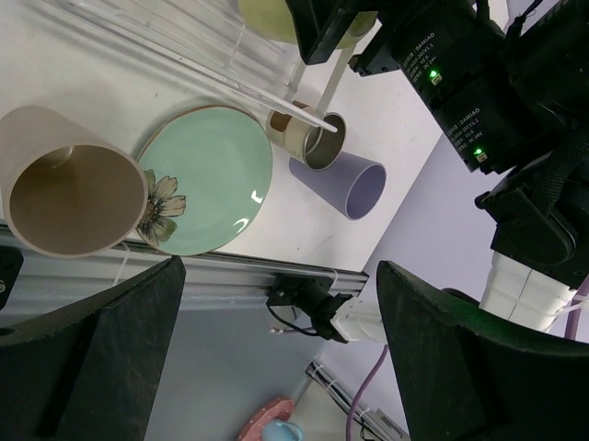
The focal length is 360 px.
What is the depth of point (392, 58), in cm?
26.4
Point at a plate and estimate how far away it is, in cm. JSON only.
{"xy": [205, 164], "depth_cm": 44.1}
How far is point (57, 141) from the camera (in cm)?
21.9
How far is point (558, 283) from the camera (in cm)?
24.1
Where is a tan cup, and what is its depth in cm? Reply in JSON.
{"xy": [301, 141], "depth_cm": 43.8}
